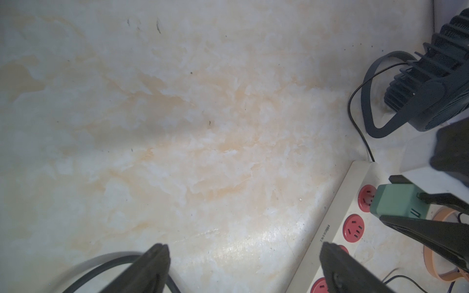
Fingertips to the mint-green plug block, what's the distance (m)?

Close to 0.19 meters.

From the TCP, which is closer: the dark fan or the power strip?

The power strip is the nearer one.

